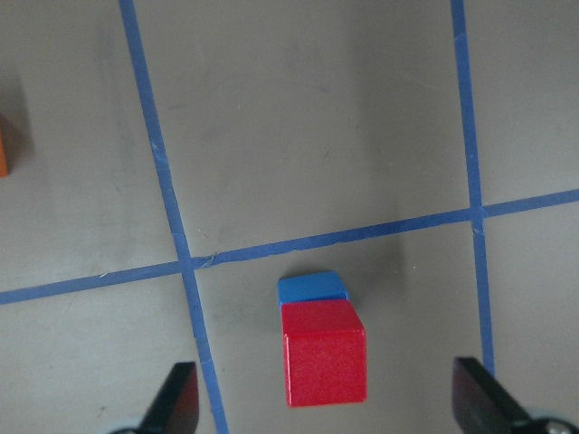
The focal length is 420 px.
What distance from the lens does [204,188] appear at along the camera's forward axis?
1.050 ft

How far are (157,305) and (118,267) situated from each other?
1.68 inches

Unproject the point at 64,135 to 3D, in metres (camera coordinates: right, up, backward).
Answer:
(-0.169, 0.058, -0.307)

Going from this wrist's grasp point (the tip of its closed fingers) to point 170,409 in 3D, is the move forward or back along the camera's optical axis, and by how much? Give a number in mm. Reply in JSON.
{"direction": "back", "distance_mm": 45}

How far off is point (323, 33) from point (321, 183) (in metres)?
0.110

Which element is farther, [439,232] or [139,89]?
[439,232]

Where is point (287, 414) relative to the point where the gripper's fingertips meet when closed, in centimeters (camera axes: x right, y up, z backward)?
(-1.7, -11.2, -19.9)

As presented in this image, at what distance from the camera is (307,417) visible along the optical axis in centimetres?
36.0

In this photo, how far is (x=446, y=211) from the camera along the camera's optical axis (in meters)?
0.335

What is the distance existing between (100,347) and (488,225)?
32.9 centimetres

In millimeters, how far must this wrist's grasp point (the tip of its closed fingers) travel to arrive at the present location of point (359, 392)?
105

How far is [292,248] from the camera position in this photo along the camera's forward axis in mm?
333

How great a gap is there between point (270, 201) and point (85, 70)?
163 mm

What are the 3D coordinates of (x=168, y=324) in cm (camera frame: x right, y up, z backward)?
(-10.2, -8.9, -33.7)

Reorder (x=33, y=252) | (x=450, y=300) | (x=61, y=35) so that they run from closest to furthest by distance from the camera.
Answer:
1. (x=61, y=35)
2. (x=33, y=252)
3. (x=450, y=300)

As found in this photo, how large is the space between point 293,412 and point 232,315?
103mm

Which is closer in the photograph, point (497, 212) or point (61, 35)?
point (61, 35)

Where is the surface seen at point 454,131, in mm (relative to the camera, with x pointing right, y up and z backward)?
(124, 64, -324)

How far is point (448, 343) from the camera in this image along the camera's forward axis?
0.356m

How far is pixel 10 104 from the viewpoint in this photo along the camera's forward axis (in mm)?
300

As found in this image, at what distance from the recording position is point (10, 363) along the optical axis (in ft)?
1.096

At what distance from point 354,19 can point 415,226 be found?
164 millimetres

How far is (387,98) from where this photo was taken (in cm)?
31.7

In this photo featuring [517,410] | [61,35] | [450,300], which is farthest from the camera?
[450,300]

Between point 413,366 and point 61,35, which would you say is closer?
point 61,35

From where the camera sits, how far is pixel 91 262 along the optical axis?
0.324m

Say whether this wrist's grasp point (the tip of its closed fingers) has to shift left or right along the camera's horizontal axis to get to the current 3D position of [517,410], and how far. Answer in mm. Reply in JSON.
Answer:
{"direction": "right", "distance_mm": 48}
